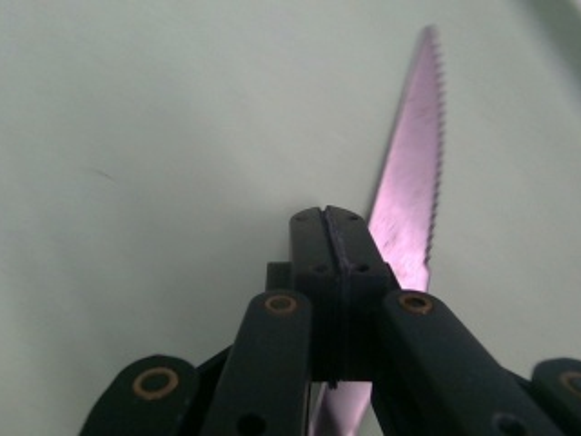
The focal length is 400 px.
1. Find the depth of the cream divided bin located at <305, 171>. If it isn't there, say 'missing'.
missing
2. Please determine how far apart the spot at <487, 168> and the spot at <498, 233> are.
0.7 in
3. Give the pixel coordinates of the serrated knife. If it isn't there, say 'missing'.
<411, 182>
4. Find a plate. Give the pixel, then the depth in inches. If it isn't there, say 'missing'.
missing
